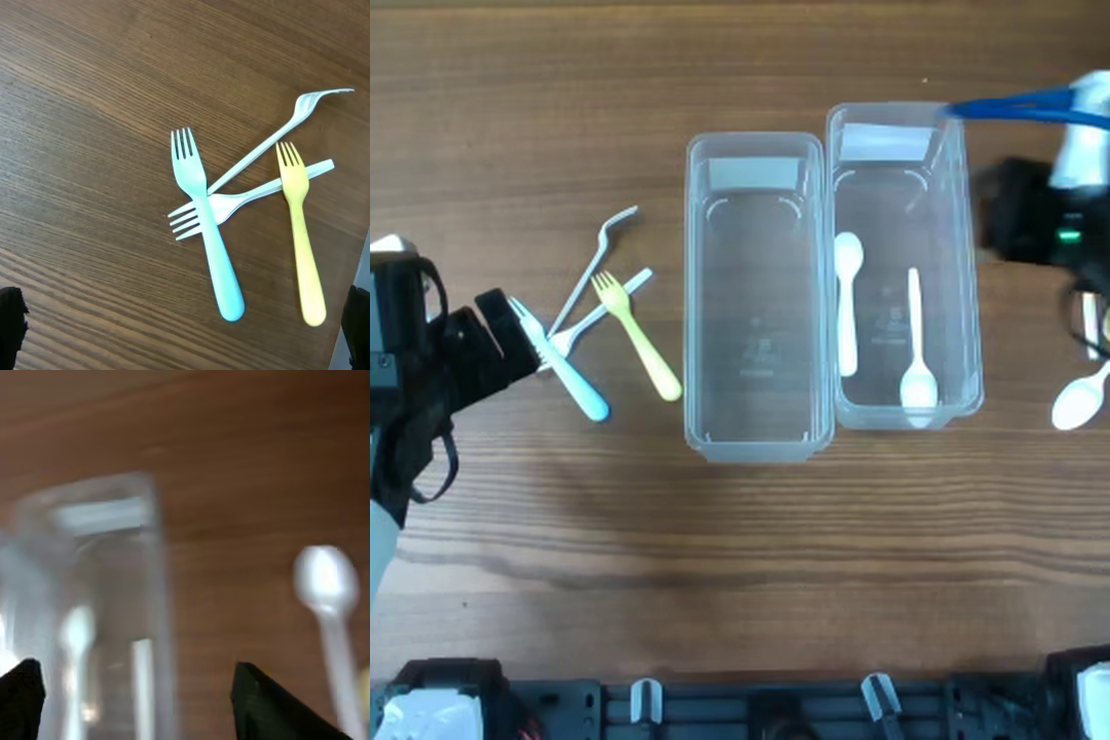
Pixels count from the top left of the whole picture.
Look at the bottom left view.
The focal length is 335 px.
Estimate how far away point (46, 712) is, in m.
0.34
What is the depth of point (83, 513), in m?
0.35
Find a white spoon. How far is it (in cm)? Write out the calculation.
Position in the image: (326, 584)
Edge pixels: (323, 545), (335, 711)
Size in the image = √((335 − 323)² + (711 − 545)²) = 166 px
Real size ≈ 14.7 cm
Depth = focal length × real size / size in the image = 335 × 14.7 / 166 = 29.7 cm
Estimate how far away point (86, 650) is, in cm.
35.1
